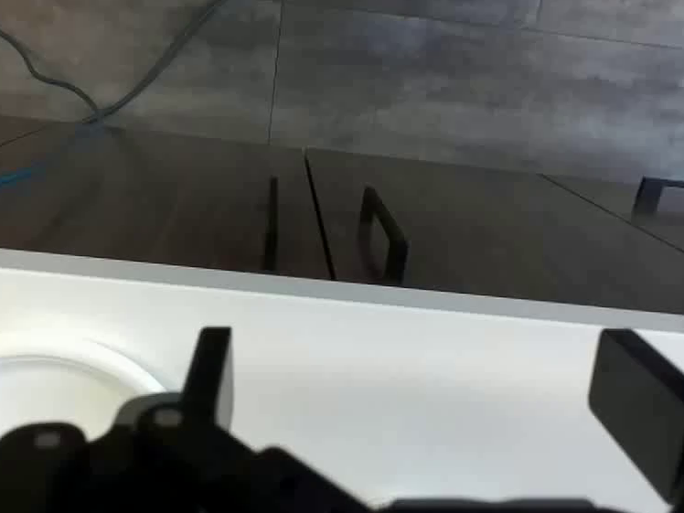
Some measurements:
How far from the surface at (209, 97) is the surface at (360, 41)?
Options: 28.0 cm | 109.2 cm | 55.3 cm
28.0 cm
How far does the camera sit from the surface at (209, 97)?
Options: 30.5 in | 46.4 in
46.4 in
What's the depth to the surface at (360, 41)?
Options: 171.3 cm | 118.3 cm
118.3 cm
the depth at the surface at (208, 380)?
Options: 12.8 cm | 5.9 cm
12.8 cm
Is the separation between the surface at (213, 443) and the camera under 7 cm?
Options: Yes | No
No
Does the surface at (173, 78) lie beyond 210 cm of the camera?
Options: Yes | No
No
